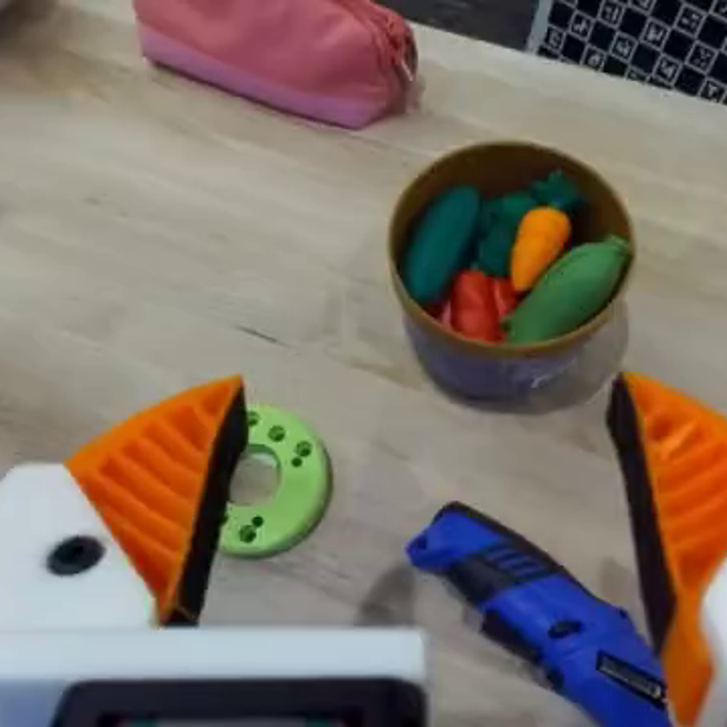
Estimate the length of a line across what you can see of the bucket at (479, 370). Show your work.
Physical size ~ 14.7 cm
Edge pixels: (478, 145), (550, 381)
Size in pixels = sqrt((550 - 478)**2 + (381 - 145)**2) = 247 px
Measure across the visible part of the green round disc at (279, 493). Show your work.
Physical size ~ 8.3 cm
Edge pixels: (266, 556), (296, 416)
Size in pixels = sqrt((296 - 266)**2 + (556 - 416)**2) = 143 px
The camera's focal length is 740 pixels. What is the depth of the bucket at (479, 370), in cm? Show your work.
Distance from the camera = focal length * physical size / size in pixels = 740 * 14.7 / 247 = 44.0 cm
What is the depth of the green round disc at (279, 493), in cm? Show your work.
Distance from the camera = focal length * physical size / size in pixels = 740 * 8.3 / 143 = 43.0 cm
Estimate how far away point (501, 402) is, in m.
0.47
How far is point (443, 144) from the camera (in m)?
0.57
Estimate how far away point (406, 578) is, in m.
0.42
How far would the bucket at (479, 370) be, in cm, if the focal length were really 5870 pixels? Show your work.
Distance from the camera = focal length * physical size / size in pixels = 5870 * 14.7 / 247 = 349.3 cm
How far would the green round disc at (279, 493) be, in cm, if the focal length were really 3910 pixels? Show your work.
Distance from the camera = focal length * physical size / size in pixels = 3910 * 8.3 / 143 = 226.9 cm
